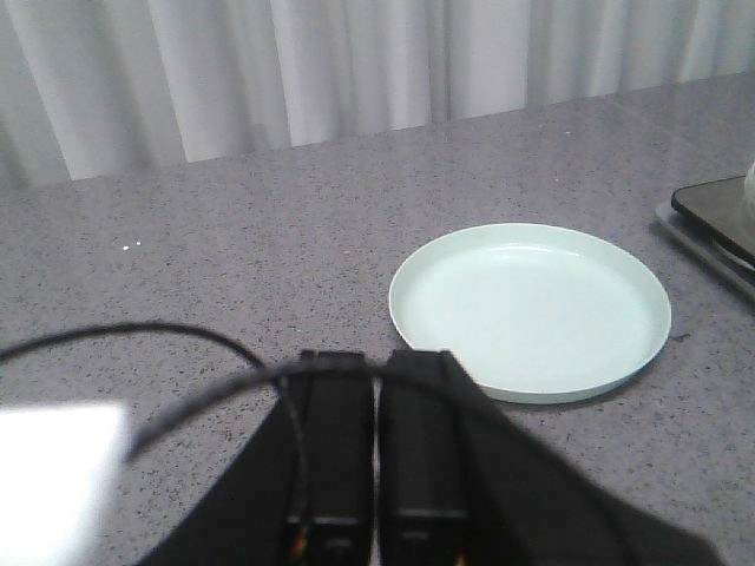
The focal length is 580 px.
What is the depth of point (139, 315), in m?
0.45
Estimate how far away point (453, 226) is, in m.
0.52
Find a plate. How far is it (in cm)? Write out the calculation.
Location: (551, 315)
Edge pixels: (391, 313), (670, 313)
Span in the image = 670 - 391 = 279 px
Actual span ≈ 17.8 cm
Depth = focal length · actual span / span in the image = 580 · 17.8 / 279 = 37.0 cm
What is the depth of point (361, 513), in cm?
7.2
